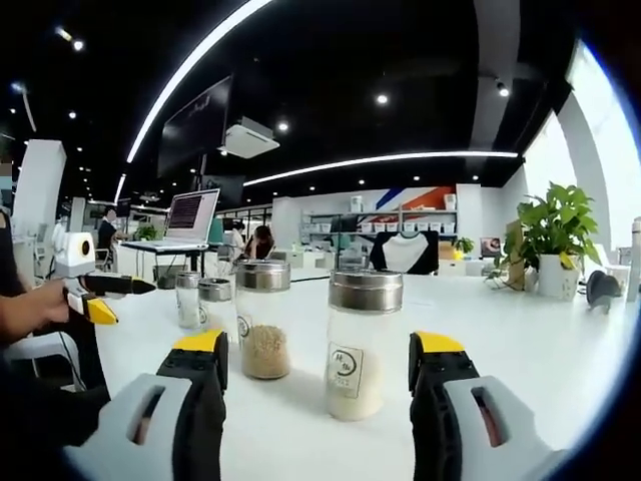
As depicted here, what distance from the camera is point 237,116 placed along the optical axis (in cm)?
260.8

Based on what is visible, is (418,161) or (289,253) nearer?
(289,253)

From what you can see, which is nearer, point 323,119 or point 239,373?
point 239,373

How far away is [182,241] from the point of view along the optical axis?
0.78 m

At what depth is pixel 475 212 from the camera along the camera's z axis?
3.85 metres

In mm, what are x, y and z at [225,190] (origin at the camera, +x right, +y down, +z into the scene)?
(-940, -499, 1956)

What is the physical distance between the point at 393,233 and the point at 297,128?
2.96 meters

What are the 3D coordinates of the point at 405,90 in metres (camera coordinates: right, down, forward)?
(1.153, -2.001, 2.137)

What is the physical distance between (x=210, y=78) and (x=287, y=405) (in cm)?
320.6

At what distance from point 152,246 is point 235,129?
8.766ft

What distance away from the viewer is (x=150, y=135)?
2794 millimetres

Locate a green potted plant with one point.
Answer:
[546,241]

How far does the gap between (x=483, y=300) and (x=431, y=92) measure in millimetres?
2872

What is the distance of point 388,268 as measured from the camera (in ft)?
4.00

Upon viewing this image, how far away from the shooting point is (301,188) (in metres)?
5.71

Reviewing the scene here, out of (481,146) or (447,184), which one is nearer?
(481,146)

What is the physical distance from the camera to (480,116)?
2113 millimetres

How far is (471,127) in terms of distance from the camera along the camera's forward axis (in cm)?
249.5
